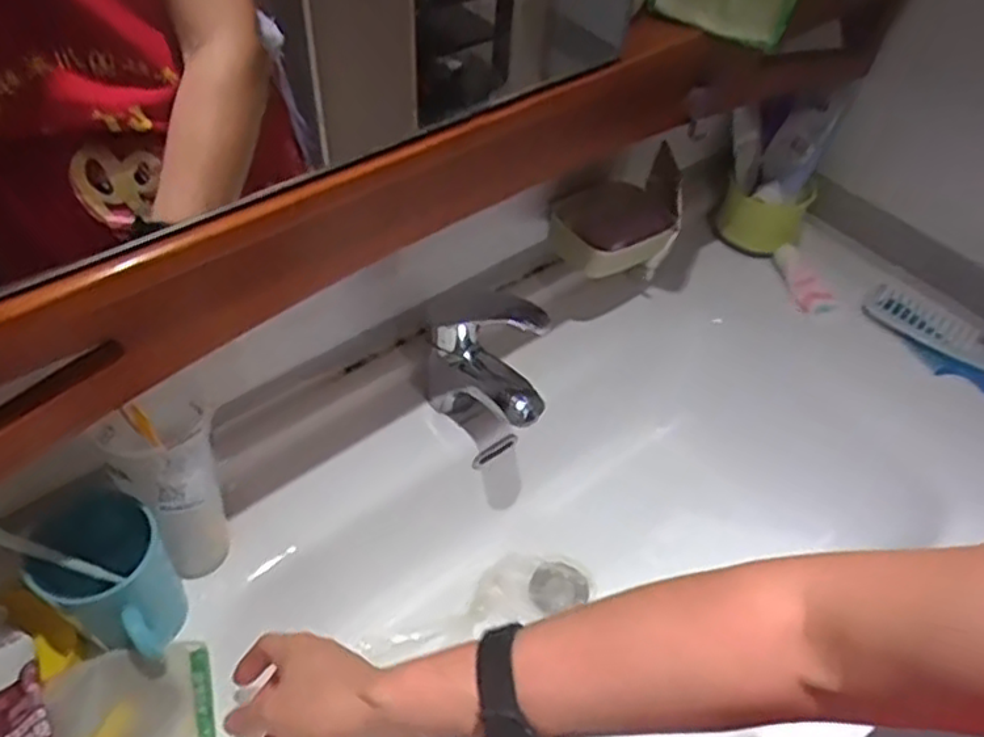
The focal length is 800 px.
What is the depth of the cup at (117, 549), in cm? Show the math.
Opposite edges: (44, 519), (179, 632)
True span ≈ 12.3 cm
Span in pixels = sqrt((179 - 44)^2 + (632 - 519)^2) = 176 px
Depth = focal length * true span / span in pixels = 800 * 12.3 / 176 = 55.9 cm
